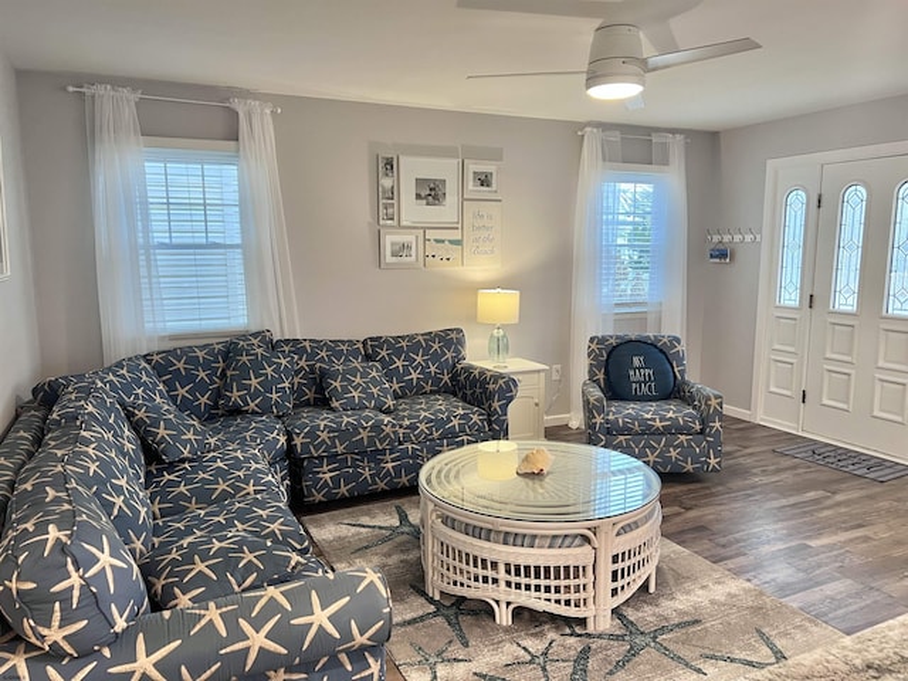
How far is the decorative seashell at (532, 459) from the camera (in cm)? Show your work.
Endpoints: (518, 464), (551, 464)
Actual span ≈ 14.8 cm
Span in pixels = 551 - 518 = 33 px
Focal length ≈ 660 px
Depth = focal length * actual span / span in pixels = 660 * 14.8 / 33 = 296.0 cm
